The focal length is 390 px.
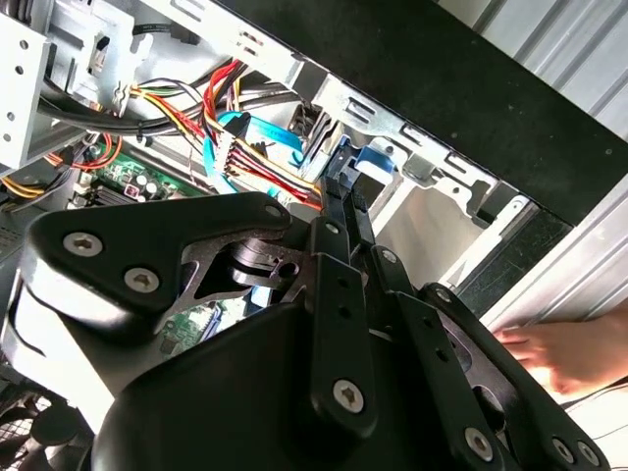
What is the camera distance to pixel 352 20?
0.416ft

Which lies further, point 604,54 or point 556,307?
point 556,307

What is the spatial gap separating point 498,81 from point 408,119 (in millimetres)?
33

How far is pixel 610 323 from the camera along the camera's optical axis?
0.40m

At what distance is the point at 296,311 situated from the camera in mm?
88

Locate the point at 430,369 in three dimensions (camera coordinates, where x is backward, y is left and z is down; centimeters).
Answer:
(-7.9, -2.4, 2.8)

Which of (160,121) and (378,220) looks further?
(160,121)

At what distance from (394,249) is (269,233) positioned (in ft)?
0.69

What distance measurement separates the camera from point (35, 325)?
0.234 ft

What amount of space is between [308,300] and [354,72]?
0.286ft

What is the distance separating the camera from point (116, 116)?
25.8 cm

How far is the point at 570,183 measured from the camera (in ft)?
0.50

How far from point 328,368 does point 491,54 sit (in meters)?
0.12

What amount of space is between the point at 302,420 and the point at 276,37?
11.8cm

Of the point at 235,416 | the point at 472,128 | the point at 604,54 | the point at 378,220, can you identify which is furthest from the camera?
the point at 604,54

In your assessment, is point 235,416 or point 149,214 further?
point 149,214

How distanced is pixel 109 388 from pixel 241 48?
0.12 metres

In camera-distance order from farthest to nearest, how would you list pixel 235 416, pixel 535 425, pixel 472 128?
pixel 472 128
pixel 535 425
pixel 235 416

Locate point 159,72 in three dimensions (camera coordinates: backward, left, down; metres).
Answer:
(-0.296, 0.118, -0.124)

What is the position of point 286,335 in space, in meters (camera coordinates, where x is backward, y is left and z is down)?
(-0.080, 0.006, 0.021)

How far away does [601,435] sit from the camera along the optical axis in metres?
0.53

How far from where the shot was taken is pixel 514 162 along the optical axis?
5.86 inches

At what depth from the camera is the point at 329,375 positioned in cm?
6.6
